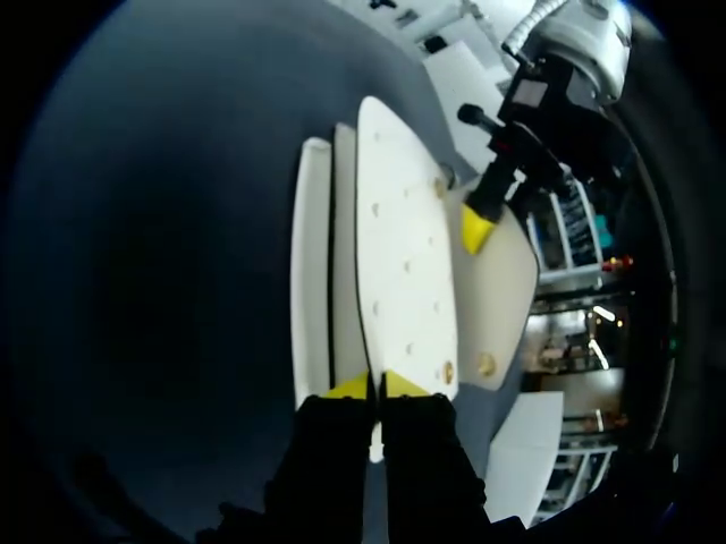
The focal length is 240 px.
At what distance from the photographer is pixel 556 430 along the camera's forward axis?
12.61 inches

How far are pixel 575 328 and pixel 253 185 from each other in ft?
13.648

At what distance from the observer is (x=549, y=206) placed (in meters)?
2.105

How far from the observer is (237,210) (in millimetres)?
115

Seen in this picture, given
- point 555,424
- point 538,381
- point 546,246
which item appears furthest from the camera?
point 538,381

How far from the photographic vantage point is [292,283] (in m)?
0.137

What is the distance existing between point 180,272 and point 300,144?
0.122 m

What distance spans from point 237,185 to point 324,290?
0.083m

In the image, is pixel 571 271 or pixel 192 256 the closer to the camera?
pixel 192 256

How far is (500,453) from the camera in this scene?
33.5cm

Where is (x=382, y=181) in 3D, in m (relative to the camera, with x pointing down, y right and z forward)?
(-0.055, 0.004, 0.125)

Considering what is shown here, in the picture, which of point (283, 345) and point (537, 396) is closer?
point (283, 345)

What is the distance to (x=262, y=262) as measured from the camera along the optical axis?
0.124 metres

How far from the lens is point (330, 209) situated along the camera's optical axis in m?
0.151

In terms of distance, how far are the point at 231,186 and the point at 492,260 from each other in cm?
19.6

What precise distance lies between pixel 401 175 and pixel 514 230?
98 mm

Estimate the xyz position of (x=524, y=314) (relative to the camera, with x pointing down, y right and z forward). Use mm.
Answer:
(24, 108, 150)

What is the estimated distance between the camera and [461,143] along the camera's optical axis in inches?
15.78

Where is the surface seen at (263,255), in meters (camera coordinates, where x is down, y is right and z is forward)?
(-0.015, -0.063, 0.125)

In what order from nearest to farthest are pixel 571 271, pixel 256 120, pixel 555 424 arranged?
pixel 256 120
pixel 555 424
pixel 571 271

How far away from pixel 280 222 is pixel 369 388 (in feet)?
0.347

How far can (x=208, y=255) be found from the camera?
0.333 feet

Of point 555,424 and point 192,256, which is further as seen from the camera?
point 555,424
